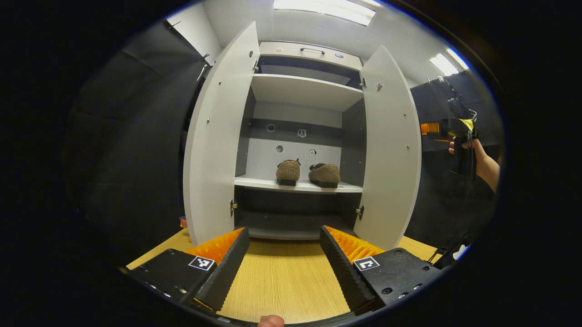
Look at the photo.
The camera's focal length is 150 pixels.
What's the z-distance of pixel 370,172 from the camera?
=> 42.7 centimeters
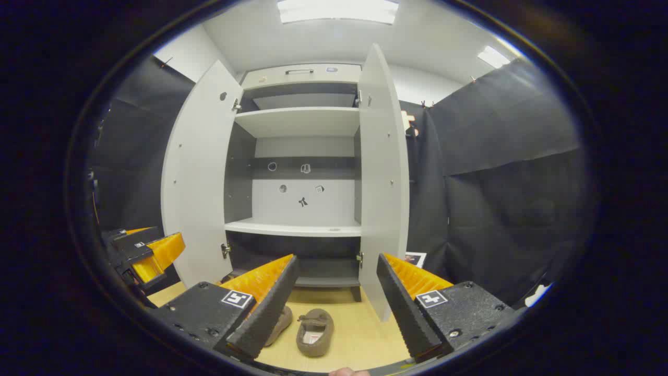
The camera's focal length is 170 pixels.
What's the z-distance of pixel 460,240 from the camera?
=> 87.5 centimeters
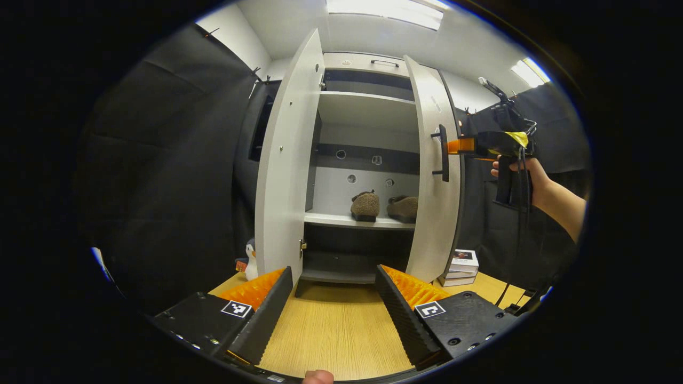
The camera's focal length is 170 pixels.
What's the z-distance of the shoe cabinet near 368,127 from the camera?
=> 68.9 centimeters
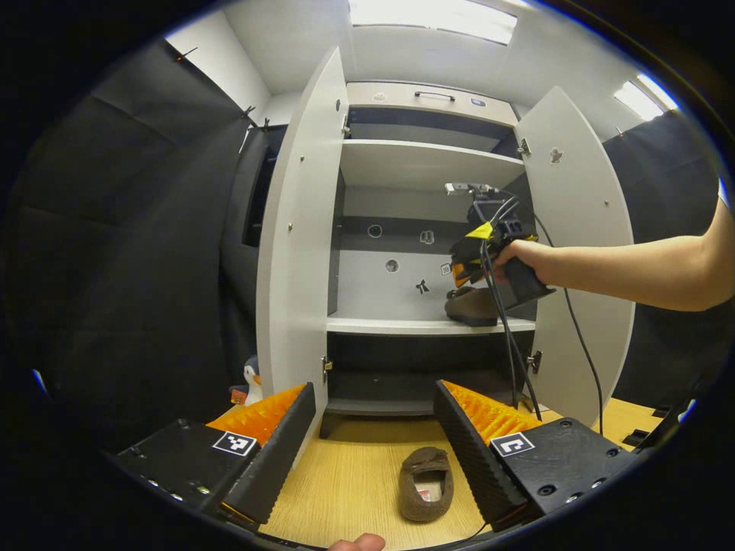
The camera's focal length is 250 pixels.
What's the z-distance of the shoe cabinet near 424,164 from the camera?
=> 55.9 centimeters
